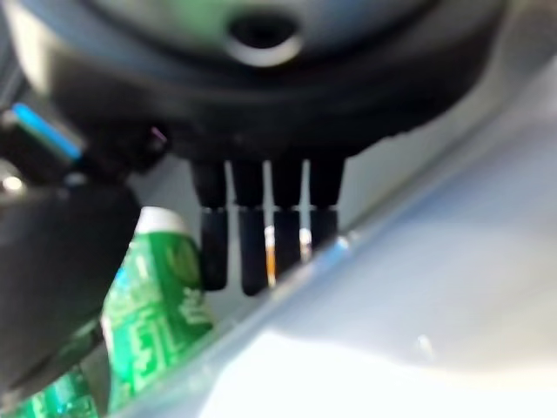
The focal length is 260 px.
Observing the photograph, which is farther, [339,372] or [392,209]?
[392,209]

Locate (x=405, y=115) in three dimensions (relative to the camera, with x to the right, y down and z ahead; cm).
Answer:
(2.9, -2.3, 5.9)

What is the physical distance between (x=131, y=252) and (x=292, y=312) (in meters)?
0.062

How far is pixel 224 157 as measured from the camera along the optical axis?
7.6cm

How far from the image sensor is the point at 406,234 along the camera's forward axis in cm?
7.8

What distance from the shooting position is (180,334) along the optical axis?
0.290 ft

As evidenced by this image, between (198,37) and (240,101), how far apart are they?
13mm

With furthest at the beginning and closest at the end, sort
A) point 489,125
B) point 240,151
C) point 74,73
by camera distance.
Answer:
point 489,125 → point 240,151 → point 74,73

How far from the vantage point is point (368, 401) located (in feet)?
0.196

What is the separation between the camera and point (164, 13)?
40mm

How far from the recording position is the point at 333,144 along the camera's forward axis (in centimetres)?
6.6

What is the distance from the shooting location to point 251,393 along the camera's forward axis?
0.070m

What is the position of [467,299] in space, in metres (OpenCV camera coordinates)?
(0.057, 0.024, 0.078)

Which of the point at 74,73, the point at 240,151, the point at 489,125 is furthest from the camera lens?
the point at 489,125

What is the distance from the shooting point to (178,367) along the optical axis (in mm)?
80

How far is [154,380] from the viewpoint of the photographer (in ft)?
0.261

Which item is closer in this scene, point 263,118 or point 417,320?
point 263,118

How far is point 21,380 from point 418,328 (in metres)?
0.107

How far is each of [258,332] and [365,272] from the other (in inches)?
1.34

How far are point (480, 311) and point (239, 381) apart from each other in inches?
2.83

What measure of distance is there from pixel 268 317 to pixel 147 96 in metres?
0.059

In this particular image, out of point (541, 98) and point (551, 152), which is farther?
point (541, 98)

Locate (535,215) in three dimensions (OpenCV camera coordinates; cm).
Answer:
(6.1, -0.1, 6.1)
